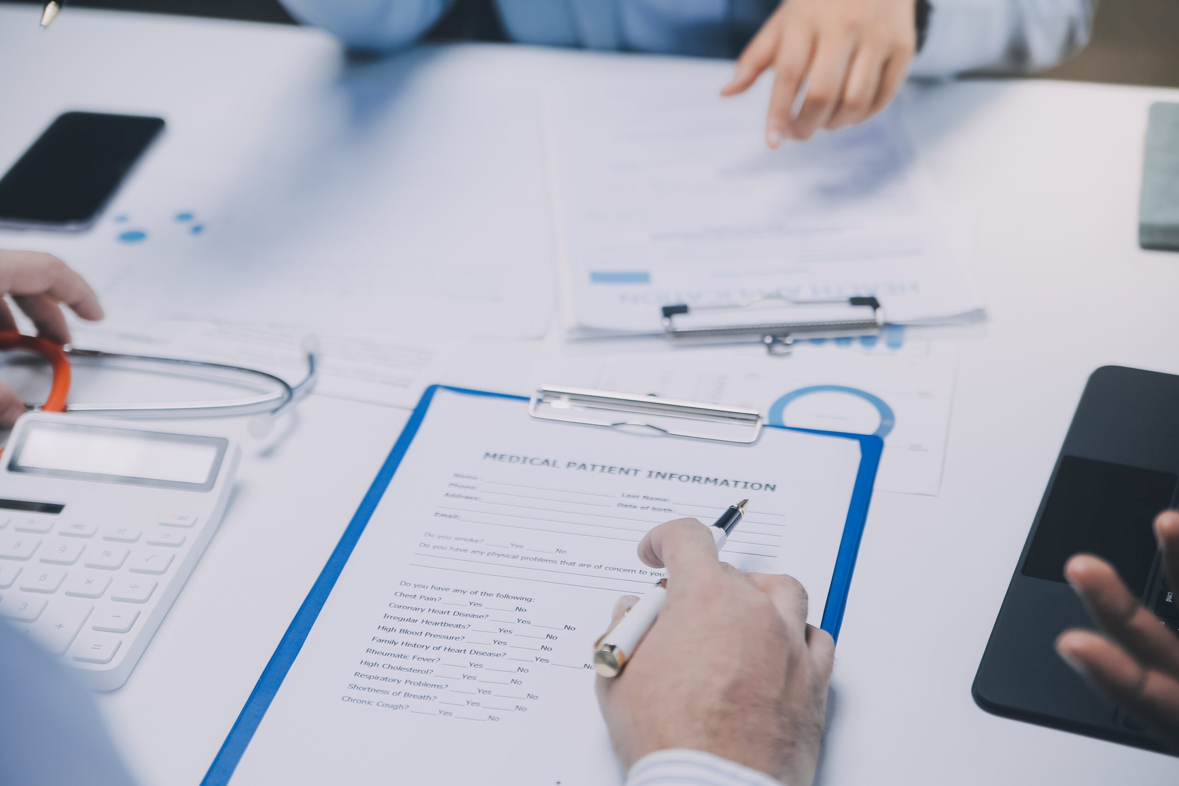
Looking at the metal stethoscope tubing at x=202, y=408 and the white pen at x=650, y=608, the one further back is the metal stethoscope tubing.
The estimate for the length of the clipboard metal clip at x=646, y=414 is 11.8 centimeters.
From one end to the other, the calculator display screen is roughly 10.0 centimeters.
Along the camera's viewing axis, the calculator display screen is 64.2 centimeters out.
